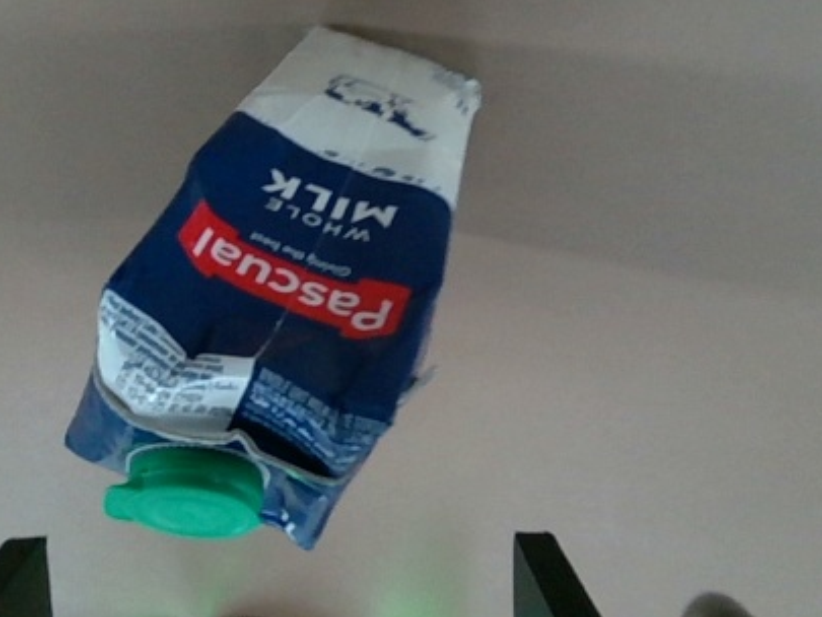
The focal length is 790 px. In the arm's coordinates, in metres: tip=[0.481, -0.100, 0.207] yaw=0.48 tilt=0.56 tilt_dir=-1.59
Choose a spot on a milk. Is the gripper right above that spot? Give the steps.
Milk: at (281, 315)
Going straight down, the gripper lands at: (300, 500)
Gap right in the picture ≈ -0.009 m
Gap up in the picture ≈ 0.034 m
Picture right, in the arm's axes = (cos(yaw), sin(yaw)) = (cos(0.48), sin(0.48)) = (0.887, 0.462)
Picture up, in the arm's axes = (-sin(yaw), cos(yaw)) = (-0.462, 0.887)
Move = gap right × picture right + gap up × picture up = -0.009 × (0.887, 0.462) + 0.034 × (-0.462, 0.887) = (-0.024, 0.026) m
Goal = tip + move = (0.481, -0.100) + (-0.024, 0.026) = (0.457, -0.074) m
Distance to move = √((-0.024)² + 0.026²) = 0.035 m
Lined up (within 0.02 m)? 0.035 ≥ 0.02, so no
